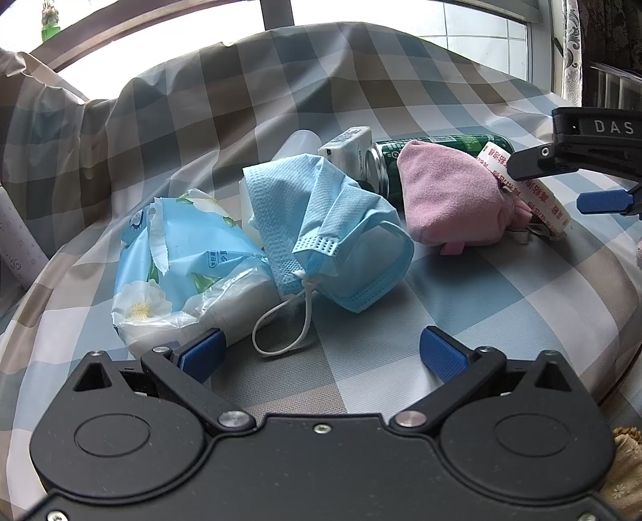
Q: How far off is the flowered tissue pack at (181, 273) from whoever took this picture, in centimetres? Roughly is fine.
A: Its depth is about 14 centimetres.
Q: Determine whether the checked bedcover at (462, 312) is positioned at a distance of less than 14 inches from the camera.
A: yes
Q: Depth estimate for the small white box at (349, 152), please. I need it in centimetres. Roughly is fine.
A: Around 25 centimetres.
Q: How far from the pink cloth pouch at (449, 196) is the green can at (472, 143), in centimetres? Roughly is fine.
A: I get 10 centimetres.
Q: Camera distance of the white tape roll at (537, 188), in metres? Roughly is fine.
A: About 0.16 metres.
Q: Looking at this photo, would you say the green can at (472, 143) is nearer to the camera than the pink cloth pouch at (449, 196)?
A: no
